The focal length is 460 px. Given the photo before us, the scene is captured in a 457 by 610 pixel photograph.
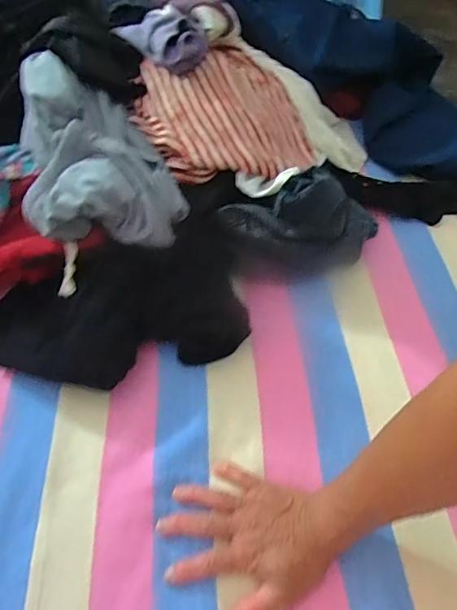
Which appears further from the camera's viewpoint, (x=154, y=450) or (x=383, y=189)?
(x=383, y=189)

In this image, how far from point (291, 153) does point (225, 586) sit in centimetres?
46.9

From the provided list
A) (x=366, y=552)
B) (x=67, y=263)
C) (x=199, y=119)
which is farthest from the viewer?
(x=199, y=119)

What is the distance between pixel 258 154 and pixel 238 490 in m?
0.37

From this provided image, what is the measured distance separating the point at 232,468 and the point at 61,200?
327 mm

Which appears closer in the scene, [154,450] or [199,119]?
[154,450]

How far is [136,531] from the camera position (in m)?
0.42

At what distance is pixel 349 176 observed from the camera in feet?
2.17

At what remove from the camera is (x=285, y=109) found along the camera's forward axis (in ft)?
1.93

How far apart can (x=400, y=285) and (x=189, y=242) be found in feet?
0.90

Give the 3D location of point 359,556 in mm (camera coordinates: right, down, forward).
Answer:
(114, 221, 400)

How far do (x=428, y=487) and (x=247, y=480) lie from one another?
0.18 m

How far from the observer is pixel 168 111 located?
1.891 ft

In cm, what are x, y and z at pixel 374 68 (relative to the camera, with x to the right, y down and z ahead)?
(25.1, -40.6, 78.4)

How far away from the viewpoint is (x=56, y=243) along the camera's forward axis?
502 millimetres

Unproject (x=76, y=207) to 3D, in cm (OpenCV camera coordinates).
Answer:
(-15.9, -10.2, 48.0)

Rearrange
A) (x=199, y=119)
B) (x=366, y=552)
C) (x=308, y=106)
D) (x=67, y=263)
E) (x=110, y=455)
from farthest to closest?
(x=308, y=106) > (x=199, y=119) > (x=67, y=263) > (x=110, y=455) > (x=366, y=552)

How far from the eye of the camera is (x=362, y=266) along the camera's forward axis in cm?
59.4

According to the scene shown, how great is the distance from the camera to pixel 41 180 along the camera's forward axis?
0.53m

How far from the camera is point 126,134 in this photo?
582mm

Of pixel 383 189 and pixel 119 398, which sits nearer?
pixel 119 398

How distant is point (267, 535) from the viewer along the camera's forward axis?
15.69 inches

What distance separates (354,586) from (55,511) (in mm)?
275
